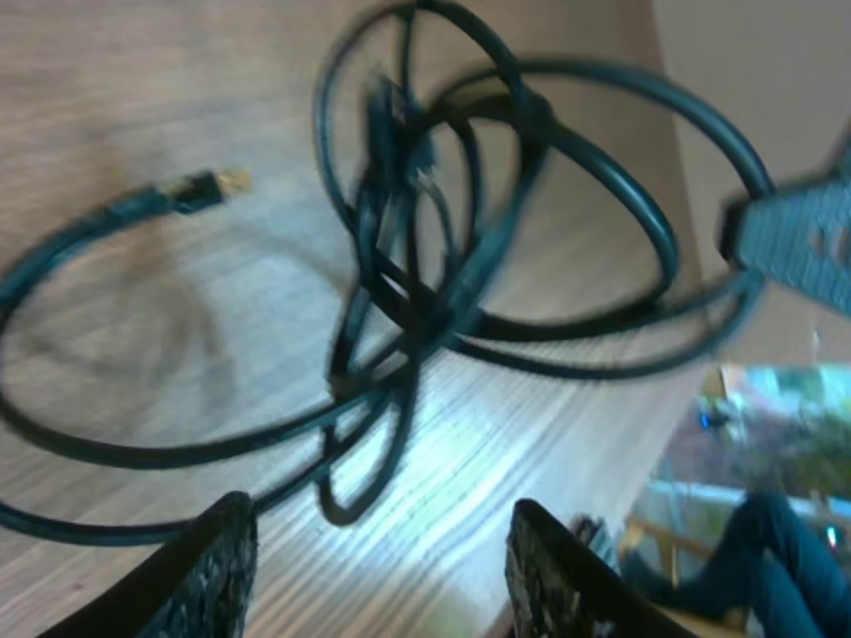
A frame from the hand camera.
1. Based on this wrist cam shot, is the small plug located at (201, 192) left of where the TCP is now?
Yes.
2. What's the distance from my viewpoint to the small plug located at (201, 192)?
Approximately 26.0 centimetres.
